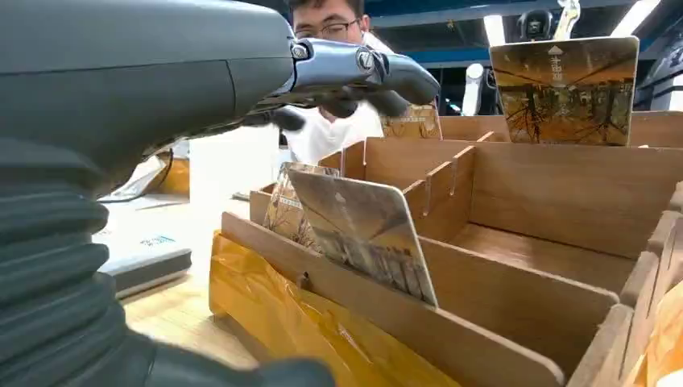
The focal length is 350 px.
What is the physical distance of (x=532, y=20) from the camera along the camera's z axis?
1742 mm

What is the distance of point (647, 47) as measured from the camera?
4.071 m
